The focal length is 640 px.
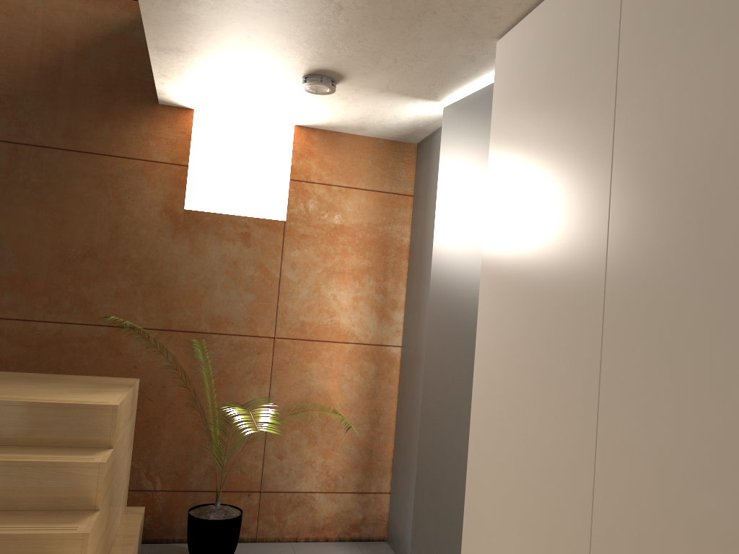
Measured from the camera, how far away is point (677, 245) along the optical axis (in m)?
1.47

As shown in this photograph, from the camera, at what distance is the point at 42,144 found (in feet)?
11.7

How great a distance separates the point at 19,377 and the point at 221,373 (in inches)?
41.1

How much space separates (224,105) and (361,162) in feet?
2.96

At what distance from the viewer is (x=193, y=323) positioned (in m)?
3.75

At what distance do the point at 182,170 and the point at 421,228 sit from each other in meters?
1.46

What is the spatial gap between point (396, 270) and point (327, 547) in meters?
1.73

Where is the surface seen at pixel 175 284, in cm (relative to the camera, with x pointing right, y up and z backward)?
(-113, -4, -373)

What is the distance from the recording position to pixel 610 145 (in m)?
1.75

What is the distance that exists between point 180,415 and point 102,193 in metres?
1.35

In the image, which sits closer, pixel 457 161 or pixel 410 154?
pixel 457 161

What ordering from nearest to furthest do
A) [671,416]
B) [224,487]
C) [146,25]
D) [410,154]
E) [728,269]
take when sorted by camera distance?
[728,269] → [671,416] → [146,25] → [224,487] → [410,154]

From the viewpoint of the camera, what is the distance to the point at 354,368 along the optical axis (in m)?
3.99

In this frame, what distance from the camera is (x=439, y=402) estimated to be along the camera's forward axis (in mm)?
3073

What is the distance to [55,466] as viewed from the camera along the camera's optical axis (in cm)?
240

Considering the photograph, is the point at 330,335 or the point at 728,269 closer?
the point at 728,269

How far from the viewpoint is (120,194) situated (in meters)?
3.67

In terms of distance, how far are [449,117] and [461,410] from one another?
1.46m

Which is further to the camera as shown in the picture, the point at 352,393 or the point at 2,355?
the point at 352,393

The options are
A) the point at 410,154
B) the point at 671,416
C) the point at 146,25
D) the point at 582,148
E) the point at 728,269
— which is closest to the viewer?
the point at 728,269

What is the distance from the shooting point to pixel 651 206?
1.57m

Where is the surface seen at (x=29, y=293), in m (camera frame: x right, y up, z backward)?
(-1.88, -0.09, -3.53)

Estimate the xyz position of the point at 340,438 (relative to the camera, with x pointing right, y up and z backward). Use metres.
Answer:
(-0.18, -0.99, -3.94)
